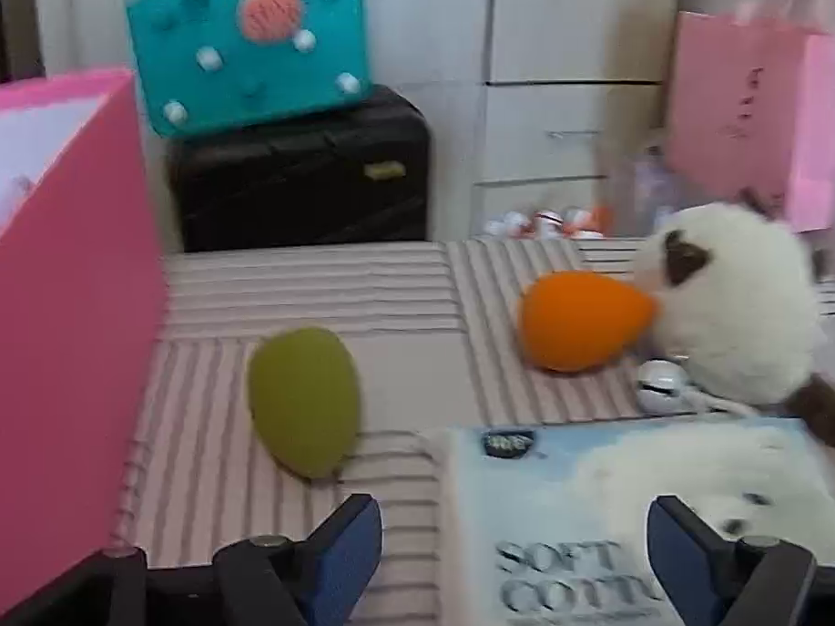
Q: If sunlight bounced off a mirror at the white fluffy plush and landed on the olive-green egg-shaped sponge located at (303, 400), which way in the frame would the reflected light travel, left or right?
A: left
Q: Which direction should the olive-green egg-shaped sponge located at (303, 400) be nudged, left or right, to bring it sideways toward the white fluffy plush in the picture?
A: right
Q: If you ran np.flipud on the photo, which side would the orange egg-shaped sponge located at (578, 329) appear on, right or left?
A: right
